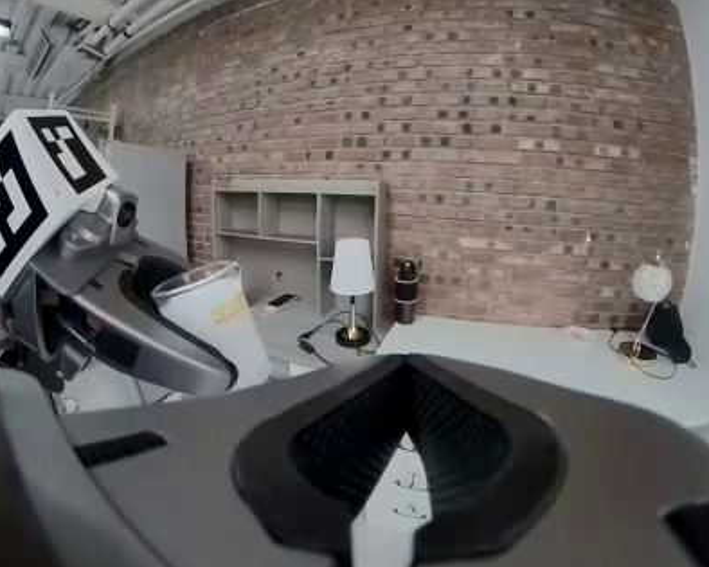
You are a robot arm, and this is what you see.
A straight line from the cup at (215, 312) to the point at (535, 207) would be 43in long.
Looking through the camera, the cup at (215, 312) is about 6in away.
Comparing the point at (529, 206) with the point at (299, 402), the object at greater depth is the point at (529, 206).
From the look of it, the point at (499, 222) is 37in from the camera.
Straight-line distance, the point at (242, 69) to the point at (499, 222): 62in.
The range from the camera to the point at (242, 69) is 48in.
The point at (535, 207) sits 34in from the camera.
